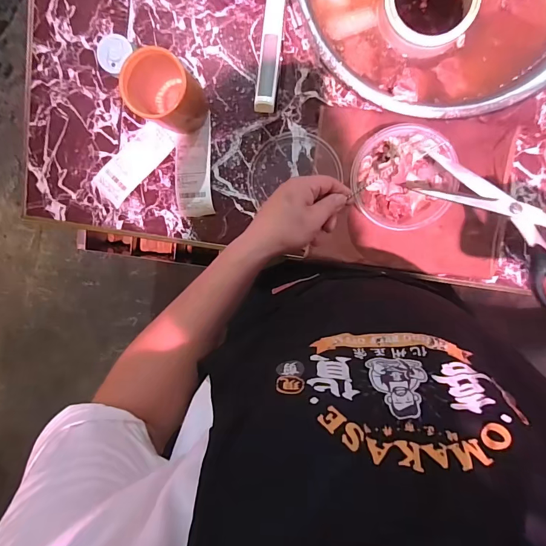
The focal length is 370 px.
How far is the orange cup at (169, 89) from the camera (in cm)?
49.9
